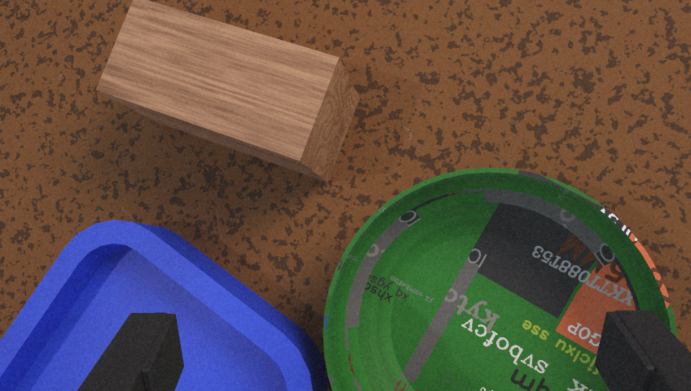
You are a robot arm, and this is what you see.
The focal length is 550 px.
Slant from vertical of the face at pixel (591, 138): 90 deg
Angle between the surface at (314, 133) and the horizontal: 89 deg
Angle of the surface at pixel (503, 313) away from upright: 90 deg
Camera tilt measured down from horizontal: 77 deg
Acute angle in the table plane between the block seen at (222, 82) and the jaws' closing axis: 21 deg
